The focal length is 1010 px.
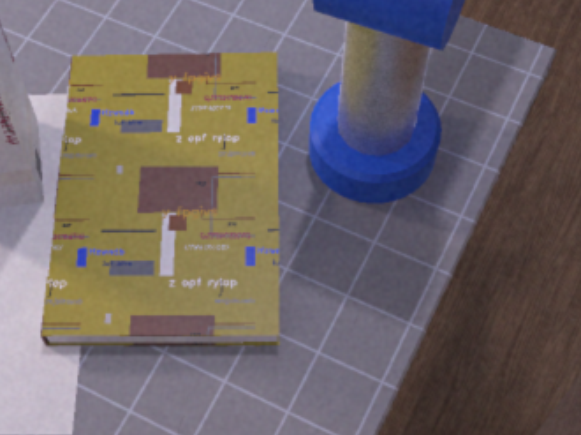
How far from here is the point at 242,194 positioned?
26.34 inches

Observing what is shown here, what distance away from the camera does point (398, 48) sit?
22.30 inches

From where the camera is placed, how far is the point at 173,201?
666 millimetres

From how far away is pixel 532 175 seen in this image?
5.179ft

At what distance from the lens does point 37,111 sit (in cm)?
72.2

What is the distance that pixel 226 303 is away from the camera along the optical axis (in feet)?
2.069

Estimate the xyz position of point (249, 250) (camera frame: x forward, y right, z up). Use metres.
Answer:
(0.649, -0.027, -0.022)

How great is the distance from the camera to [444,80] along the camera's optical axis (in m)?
0.736

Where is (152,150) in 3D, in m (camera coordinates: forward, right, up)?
(0.686, -0.095, 0.046)

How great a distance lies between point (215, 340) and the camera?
24.95 inches

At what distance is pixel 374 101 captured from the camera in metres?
0.612

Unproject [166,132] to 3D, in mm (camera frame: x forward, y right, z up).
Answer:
(692, -86, 58)
